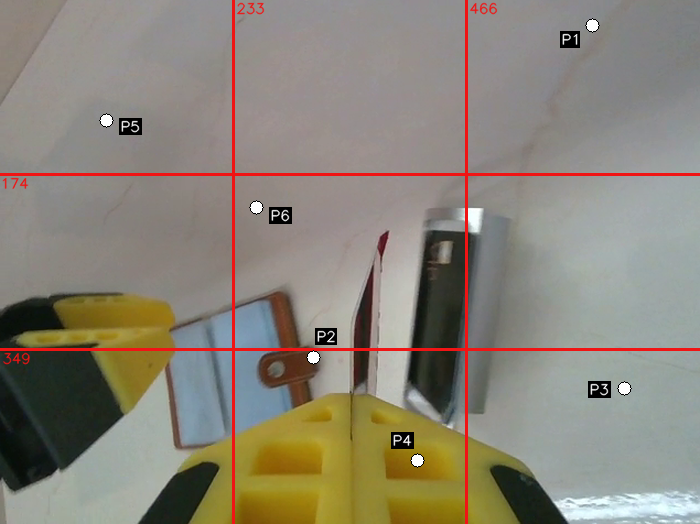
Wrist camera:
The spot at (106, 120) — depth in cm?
47.3

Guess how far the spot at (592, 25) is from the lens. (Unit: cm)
20.4

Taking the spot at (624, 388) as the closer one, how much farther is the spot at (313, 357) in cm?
10.3

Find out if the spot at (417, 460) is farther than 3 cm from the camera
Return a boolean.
true

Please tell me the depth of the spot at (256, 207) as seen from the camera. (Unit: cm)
33.3

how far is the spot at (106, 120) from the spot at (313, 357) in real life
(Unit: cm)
37.4

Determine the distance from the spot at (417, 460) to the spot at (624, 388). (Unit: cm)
16.9

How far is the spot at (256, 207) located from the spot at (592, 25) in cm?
23.8

